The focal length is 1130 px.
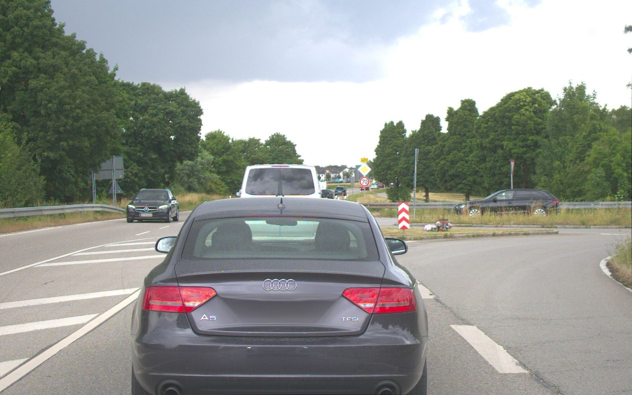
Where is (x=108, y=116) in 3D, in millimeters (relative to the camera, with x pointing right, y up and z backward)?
(-10552, 3934, -57838)

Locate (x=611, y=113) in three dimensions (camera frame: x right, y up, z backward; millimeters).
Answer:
(19566, 5270, -74259)

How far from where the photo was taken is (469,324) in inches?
481

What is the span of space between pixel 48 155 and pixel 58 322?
130 feet

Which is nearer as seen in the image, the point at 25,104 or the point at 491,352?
the point at 491,352

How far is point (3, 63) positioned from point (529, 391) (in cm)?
5227

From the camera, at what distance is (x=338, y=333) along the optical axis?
6.05 meters

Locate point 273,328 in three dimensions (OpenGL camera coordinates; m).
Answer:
(-0.22, -0.73, -6.14)

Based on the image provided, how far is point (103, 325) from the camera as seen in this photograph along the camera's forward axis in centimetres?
1199

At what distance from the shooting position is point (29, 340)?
35.6 feet

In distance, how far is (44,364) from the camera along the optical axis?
9.40 meters

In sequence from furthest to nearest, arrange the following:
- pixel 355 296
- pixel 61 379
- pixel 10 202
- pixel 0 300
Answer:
pixel 10 202 → pixel 0 300 → pixel 61 379 → pixel 355 296

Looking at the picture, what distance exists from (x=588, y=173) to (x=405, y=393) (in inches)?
2281

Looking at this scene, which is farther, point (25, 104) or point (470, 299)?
point (25, 104)

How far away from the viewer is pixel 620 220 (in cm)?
4393

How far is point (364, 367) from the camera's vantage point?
6.07 meters

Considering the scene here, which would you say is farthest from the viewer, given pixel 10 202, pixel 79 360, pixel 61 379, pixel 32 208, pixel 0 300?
pixel 10 202

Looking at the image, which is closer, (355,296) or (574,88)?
(355,296)

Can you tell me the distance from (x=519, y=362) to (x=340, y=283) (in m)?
4.02

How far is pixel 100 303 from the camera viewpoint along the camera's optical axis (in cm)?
1429

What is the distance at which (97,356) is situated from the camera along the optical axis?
32.7 feet

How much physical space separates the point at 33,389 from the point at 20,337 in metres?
2.91

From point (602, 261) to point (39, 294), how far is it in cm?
1244
